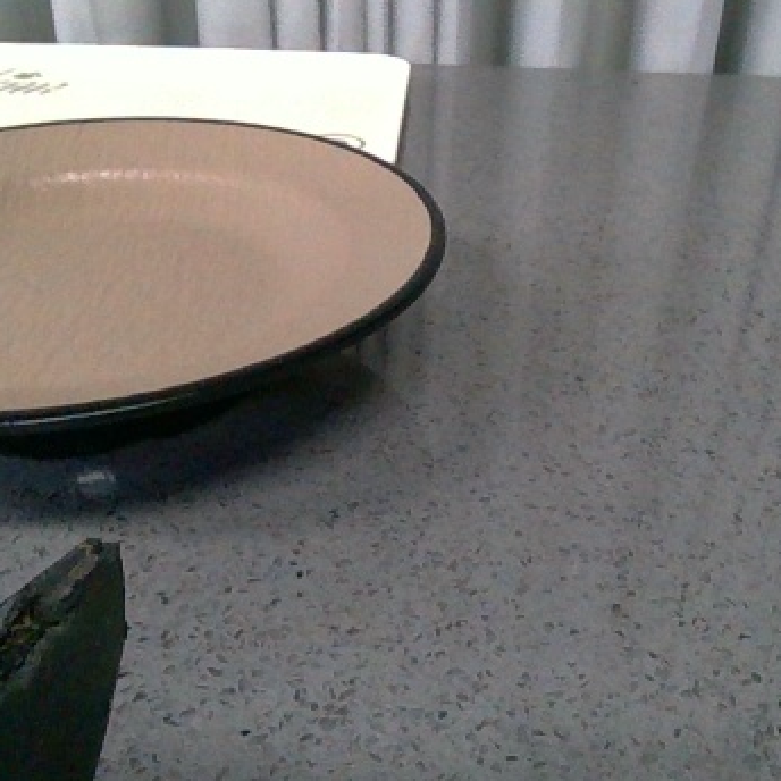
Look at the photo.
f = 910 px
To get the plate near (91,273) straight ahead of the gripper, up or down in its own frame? Shift down.
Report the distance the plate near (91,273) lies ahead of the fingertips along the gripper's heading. 207 mm more.
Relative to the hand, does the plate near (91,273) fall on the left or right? Left, that's it.
